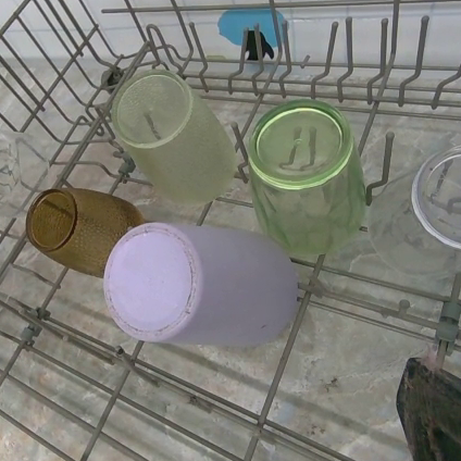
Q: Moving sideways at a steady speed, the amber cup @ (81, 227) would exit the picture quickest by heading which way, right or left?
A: left
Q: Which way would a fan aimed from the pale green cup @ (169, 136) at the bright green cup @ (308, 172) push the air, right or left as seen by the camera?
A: right
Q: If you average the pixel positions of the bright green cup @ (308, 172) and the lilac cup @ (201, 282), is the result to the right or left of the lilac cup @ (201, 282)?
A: right
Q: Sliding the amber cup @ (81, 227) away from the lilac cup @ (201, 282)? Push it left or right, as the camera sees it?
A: left
